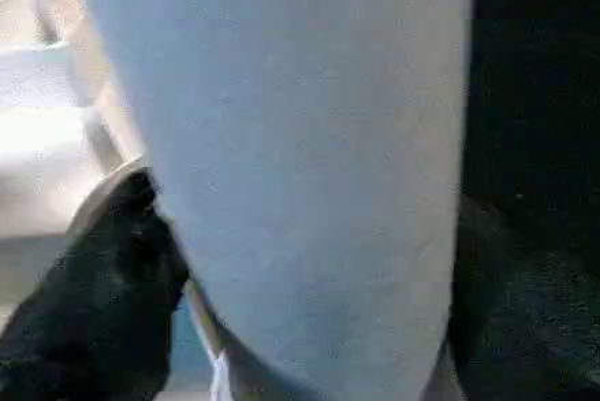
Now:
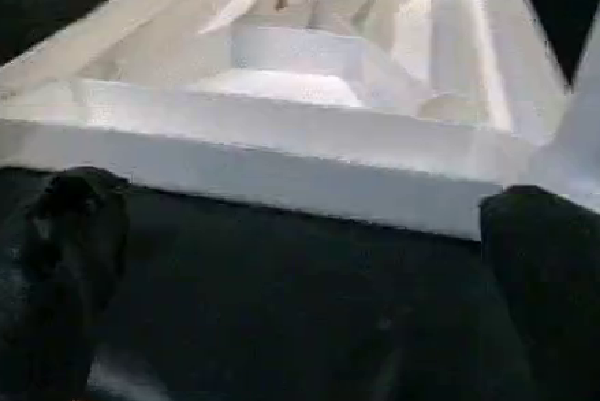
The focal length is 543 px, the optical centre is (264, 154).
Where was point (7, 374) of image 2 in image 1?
on the gripper
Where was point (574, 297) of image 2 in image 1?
on the gripper
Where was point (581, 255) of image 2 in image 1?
on the gripper
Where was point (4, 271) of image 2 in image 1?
on the gripper
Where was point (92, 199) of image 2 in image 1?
on the gripper
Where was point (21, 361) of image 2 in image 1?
on the gripper
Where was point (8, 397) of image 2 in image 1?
on the gripper
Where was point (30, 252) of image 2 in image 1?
on the gripper
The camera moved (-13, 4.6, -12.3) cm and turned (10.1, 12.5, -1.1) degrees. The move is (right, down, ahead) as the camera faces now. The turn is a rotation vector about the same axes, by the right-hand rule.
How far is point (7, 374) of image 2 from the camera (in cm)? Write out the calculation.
Match in image 1: it moves with the camera, so can't triangulate
Depth by eye ≈ 6.2 cm
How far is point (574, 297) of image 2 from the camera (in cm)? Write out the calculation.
Match in image 1: it moves with the camera, so can't triangulate
Depth by eye ≈ 7.0 cm
